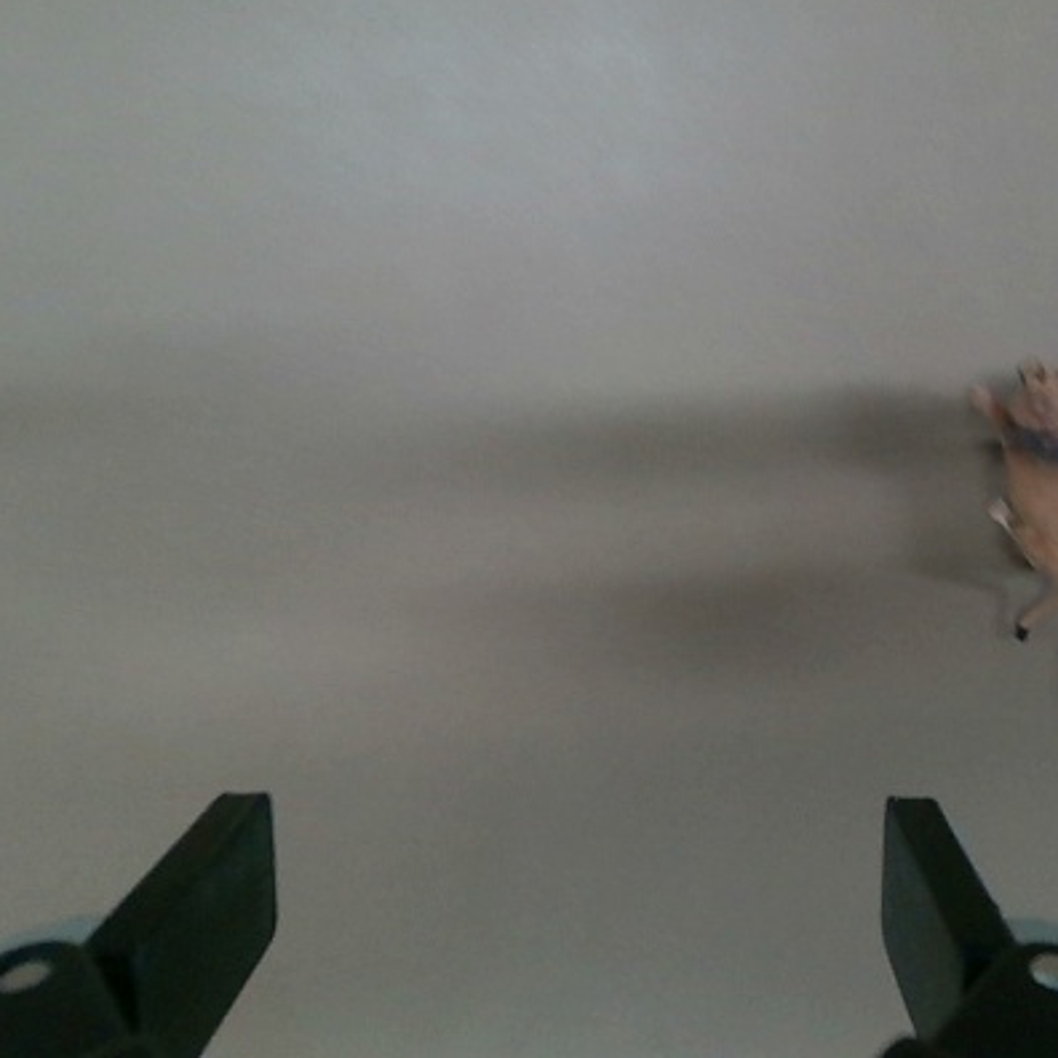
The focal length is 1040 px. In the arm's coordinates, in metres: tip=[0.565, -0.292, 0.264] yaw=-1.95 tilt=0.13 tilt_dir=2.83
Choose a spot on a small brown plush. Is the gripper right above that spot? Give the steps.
Small brown plush: pixel (1051, 423)
Spot straight below the gripper: (616, 438)
Error right in the image ≈ 0.156 m
Error up in the image ≈ 0.017 m
Image right, in the arm's axes = (cos(yaw), sin(yaw)) = (cos(-1.95), sin(-1.95)) = (-0.370, -0.929)
Image up, in the arm's axes = (-sin(yaw), cos(yaw)) = (0.929, -0.370)
Move = error right * image right + error up * image up = 0.156 * (-0.370, -0.929) + 0.017 * (0.929, -0.370) = (-0.042, -0.151) m
Target = tip + move = (0.565, -0.292) + (-0.042, -0.151) = (0.523, -0.443) m
Distance to move = sqrt((-0.042)^2 + (-0.151)^2) = 0.157 m
Lined up (within 0.02 m)? 0.157 >= 0.02, so no
